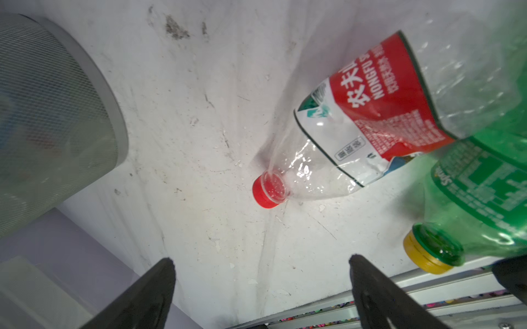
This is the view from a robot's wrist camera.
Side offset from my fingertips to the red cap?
right by 0.4 cm
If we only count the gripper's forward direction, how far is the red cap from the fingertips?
7.7 cm
